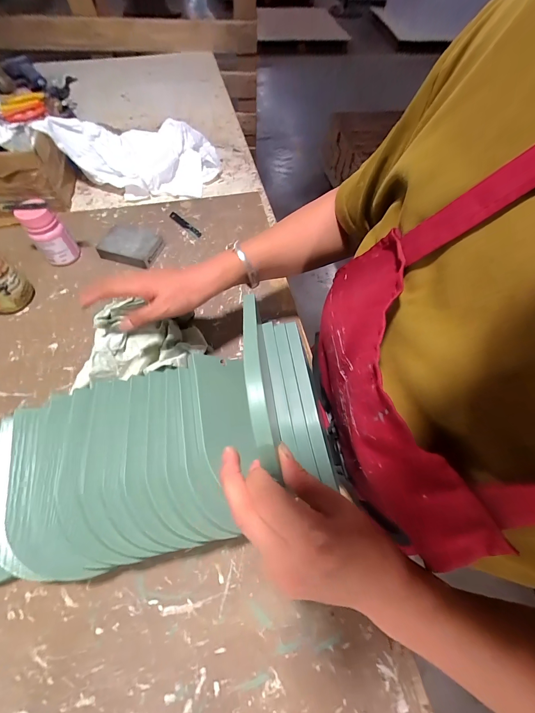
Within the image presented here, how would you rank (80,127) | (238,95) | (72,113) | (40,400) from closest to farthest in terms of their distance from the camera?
(40,400)
(80,127)
(72,113)
(238,95)

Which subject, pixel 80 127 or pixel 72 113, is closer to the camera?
pixel 80 127

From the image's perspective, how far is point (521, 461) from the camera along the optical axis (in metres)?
0.17

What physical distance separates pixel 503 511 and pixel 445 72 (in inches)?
11.17

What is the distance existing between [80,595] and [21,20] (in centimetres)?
171.0

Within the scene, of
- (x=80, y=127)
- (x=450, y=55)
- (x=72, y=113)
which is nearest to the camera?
(x=450, y=55)

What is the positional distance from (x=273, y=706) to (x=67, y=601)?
23.3 centimetres

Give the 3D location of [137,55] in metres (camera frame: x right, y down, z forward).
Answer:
(-0.467, -1.082, 1.057)

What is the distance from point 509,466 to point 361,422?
8.7 cm

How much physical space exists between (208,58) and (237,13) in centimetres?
14.0

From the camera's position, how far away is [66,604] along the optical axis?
324mm

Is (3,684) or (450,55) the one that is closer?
(450,55)

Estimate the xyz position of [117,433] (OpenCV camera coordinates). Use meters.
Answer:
(-0.163, 0.083, 0.328)

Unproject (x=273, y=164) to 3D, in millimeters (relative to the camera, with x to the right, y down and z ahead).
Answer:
(43, -1441, 2226)

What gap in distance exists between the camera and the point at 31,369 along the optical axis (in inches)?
18.05

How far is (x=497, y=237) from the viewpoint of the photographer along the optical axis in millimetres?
176

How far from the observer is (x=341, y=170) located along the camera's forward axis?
1907mm

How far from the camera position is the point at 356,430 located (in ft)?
0.77

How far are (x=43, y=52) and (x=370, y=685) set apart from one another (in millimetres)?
1965

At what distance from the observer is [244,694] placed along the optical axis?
0.30 meters

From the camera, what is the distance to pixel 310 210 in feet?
1.25

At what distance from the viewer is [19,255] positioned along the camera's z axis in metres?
0.59
